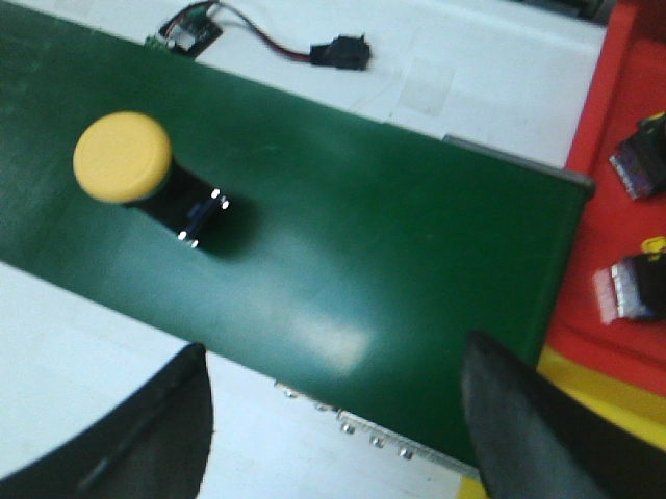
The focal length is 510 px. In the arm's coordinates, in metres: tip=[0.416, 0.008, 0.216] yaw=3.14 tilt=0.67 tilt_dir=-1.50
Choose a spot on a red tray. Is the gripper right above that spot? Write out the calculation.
Red tray: at (622, 348)
Spot straight below the gripper: (358, 389)
Offset right in the picture ≈ 0.149 m
Offset up in the picture ≈ 0.020 m
Picture right, in the arm's axes = (cos(yaw), sin(yaw)) = (cos(3.14), sin(3.14)) = (-1.000, 0.002)
Picture up, in the arm's axes = (-sin(yaw), cos(yaw)) = (-0.002, -1.000)
Move = offset right × picture right + offset up × picture up = 0.149 × (-1.000, 0.002) + 0.020 × (-0.002, -1.000) = (-0.149, -0.020) m
Goal = tip + move = (0.416, 0.008) + (-0.149, -0.020) = (0.267, -0.012) m
Length of the move = √((-0.149)² + (-0.020)²) = 0.150 m
Lined up (within 0.02 m)? 0.150 ≥ 0.02, so no
